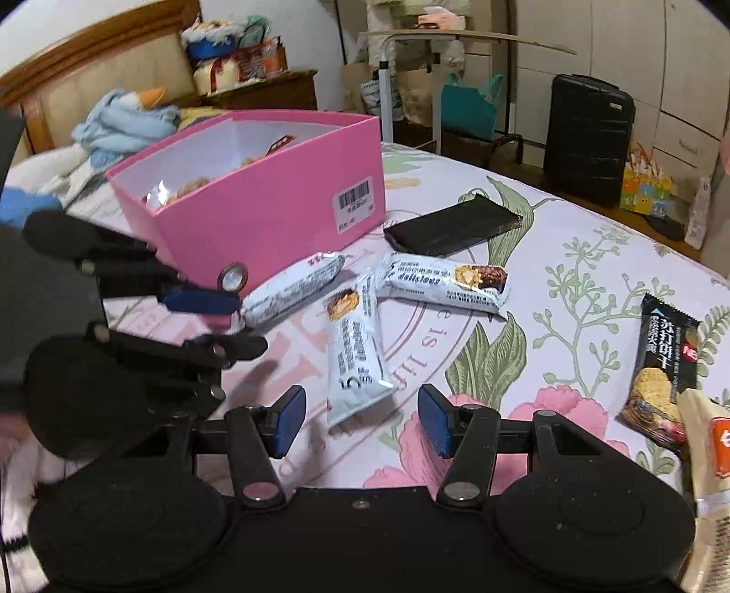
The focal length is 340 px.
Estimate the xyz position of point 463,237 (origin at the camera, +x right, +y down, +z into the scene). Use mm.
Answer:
(92, -73, 292)

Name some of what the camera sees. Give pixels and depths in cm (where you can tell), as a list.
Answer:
- beige pack (711, 456)
- black cracker pack (661, 360)
- flat black pack (451, 224): 30.8 cm
- pink box (273, 200): 22.4 cm
- black suitcase (586, 151): 105.9 cm
- blue plush toy (122, 119): 70.7 cm

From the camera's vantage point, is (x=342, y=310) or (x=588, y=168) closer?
(x=342, y=310)

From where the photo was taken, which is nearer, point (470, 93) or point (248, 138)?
point (248, 138)

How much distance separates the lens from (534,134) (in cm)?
131.7

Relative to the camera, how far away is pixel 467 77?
4.612 ft

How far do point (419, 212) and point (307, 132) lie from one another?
0.154 metres

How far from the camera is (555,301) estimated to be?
237 mm

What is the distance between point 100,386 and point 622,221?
163.1cm

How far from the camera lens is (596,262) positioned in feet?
0.866

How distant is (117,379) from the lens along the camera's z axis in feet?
0.332

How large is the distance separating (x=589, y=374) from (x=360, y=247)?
0.221 metres

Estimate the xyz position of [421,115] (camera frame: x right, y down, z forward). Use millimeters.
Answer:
(282, -943, 1365)

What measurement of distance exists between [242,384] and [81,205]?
0.821 metres

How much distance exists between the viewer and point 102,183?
693mm

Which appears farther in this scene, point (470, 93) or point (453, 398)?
point (470, 93)

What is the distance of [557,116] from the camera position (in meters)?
1.046

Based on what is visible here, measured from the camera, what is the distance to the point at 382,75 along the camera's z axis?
849 millimetres
